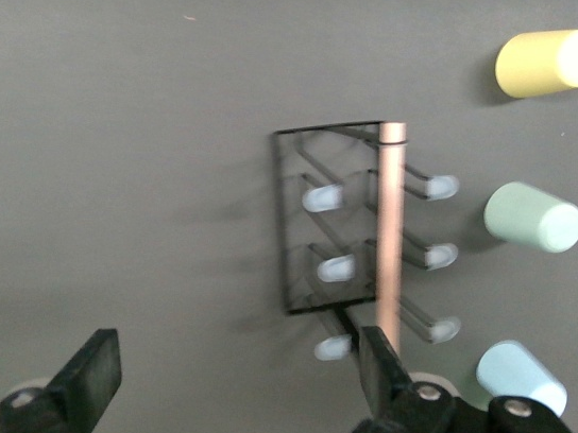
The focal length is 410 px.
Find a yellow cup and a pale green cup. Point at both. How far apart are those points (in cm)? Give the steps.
Yellow cup: at (538, 62), depth ≈ 44.0 cm
Pale green cup: at (524, 214), depth ≈ 47.3 cm
Offset across the image ≈ 16.6 cm
Depth offset = 47.3 − 44.0 = 3.3 cm
Straight-line distance = √(offset across the image² + depth offset²) = √(16.6² + 3.3²) = 16.9 cm
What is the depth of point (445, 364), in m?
0.57
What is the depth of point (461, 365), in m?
0.58
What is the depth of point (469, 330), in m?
0.57
